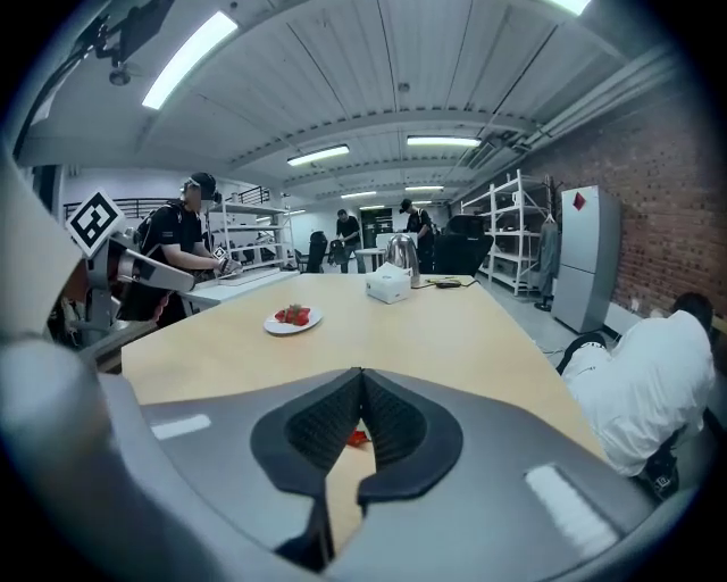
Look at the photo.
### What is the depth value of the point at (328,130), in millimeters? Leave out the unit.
2082

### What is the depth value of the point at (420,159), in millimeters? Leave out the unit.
3448

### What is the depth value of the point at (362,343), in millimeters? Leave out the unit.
326

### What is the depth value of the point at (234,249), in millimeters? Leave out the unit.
2523

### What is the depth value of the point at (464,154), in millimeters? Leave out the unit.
2823

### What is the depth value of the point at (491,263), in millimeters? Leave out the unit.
3164

